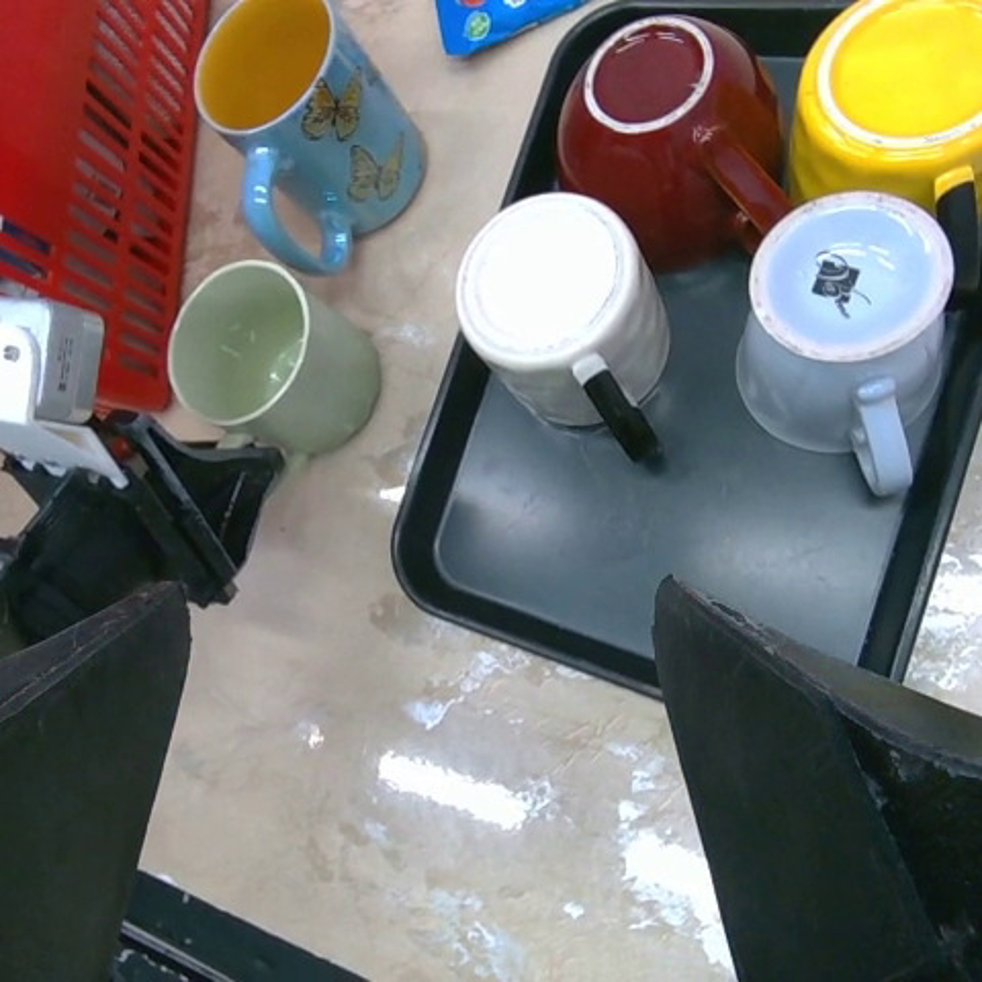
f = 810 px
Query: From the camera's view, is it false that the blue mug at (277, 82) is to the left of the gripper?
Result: no
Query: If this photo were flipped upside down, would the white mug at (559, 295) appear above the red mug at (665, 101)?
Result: yes
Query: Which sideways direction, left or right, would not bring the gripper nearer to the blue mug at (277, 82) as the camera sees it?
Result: right
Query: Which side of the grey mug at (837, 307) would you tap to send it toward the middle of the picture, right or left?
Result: right
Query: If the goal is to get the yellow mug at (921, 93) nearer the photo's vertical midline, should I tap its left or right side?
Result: right
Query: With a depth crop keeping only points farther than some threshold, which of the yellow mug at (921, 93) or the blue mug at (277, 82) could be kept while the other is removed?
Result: the blue mug
